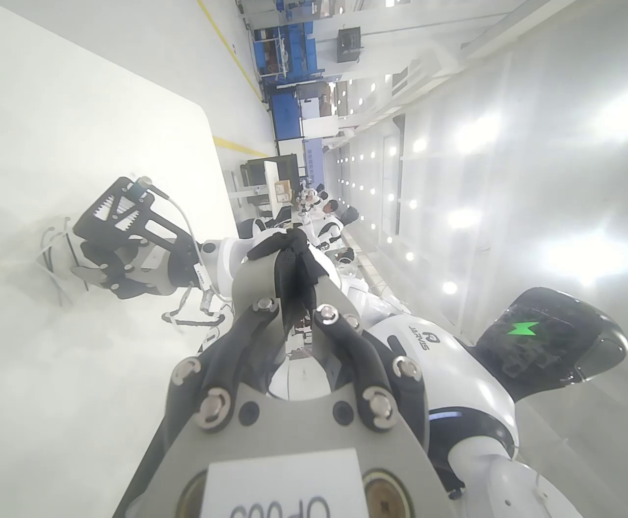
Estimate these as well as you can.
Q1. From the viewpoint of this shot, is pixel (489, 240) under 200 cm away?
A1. no

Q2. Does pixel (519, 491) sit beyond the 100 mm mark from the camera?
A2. yes

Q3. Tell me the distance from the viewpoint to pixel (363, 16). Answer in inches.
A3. About 159 in from the camera.

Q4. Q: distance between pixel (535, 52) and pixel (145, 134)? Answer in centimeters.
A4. Roughly 552 cm in a straight line.

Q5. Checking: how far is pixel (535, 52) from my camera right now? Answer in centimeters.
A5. The depth is 328 cm.

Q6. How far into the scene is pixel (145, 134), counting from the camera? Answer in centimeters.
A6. Looks like 45 cm.

